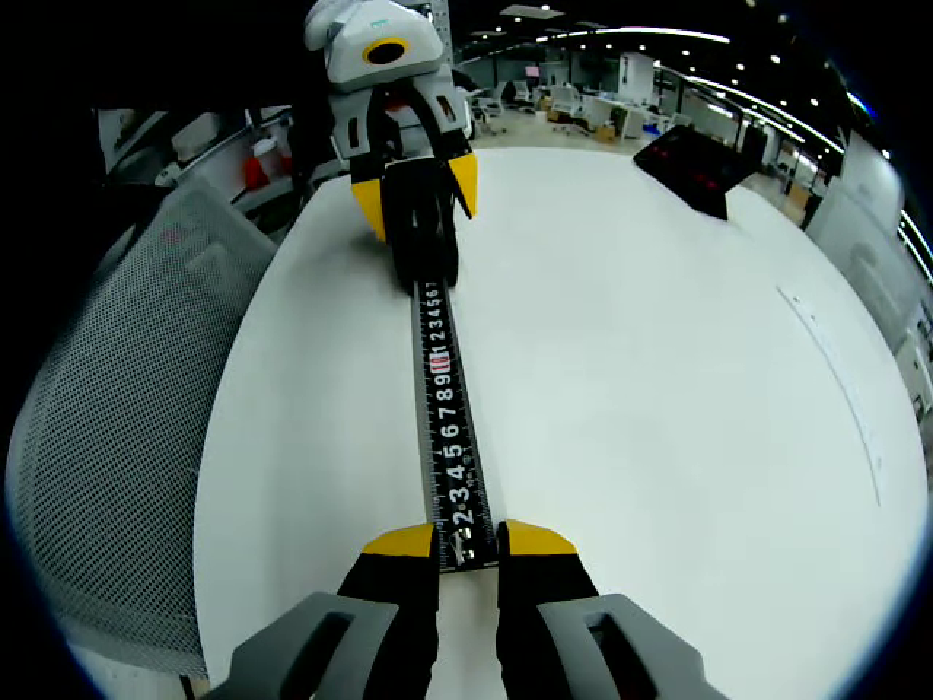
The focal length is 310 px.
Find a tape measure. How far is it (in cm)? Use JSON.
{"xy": [458, 503], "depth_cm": 11.9}
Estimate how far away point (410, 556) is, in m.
0.08
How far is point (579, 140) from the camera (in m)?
2.69
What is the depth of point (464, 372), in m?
0.17
